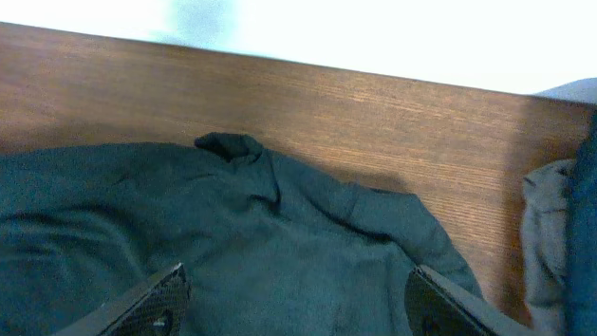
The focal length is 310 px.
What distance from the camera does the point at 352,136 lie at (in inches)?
11.65

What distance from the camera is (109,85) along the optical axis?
34.4cm

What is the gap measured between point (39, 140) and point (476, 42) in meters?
0.44

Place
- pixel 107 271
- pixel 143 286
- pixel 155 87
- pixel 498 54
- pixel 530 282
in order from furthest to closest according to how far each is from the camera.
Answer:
pixel 155 87 > pixel 107 271 > pixel 498 54 > pixel 530 282 > pixel 143 286

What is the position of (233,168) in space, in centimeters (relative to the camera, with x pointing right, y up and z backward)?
(-5.9, 0.0, -28.2)

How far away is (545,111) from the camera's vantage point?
28.3 cm

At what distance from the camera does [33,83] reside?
357 mm

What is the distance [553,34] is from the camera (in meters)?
0.22

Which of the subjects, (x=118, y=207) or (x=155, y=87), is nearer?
(x=118, y=207)

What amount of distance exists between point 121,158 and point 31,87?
16.5 centimetres

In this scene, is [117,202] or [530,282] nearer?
[530,282]

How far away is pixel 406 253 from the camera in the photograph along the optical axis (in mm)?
245

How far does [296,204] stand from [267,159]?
0.05 meters

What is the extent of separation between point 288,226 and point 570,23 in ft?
0.82

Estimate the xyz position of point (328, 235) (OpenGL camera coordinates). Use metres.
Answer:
(0.024, -0.054, -0.244)

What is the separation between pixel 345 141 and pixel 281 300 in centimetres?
15.2

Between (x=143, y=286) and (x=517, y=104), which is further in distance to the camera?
(x=517, y=104)

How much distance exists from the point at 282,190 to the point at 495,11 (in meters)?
0.21

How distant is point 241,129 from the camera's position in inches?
12.21

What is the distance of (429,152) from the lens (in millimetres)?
283

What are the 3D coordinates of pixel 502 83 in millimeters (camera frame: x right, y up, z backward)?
(188, 78, -283)

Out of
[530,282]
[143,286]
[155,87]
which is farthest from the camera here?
[155,87]

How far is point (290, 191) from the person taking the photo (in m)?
0.26
